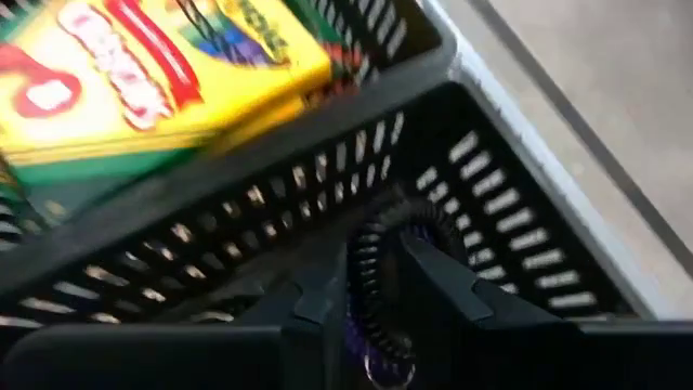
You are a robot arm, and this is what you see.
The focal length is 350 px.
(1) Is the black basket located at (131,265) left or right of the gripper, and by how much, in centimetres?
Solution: left 6.6 cm
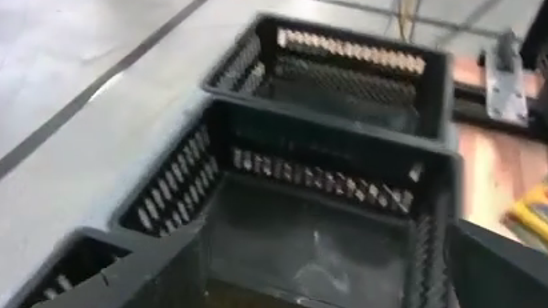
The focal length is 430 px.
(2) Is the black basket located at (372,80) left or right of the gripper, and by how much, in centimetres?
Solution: right 5.4 cm
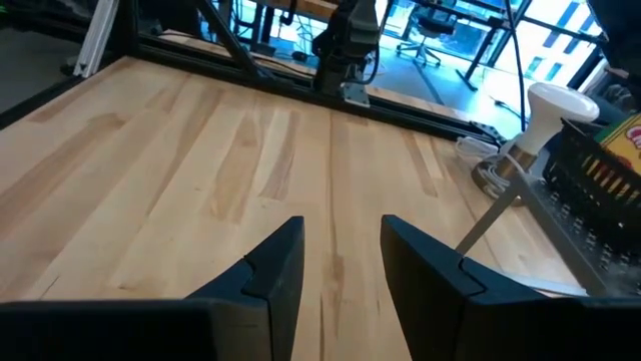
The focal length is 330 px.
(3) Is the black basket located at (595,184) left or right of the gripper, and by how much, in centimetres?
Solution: right 19.2 cm
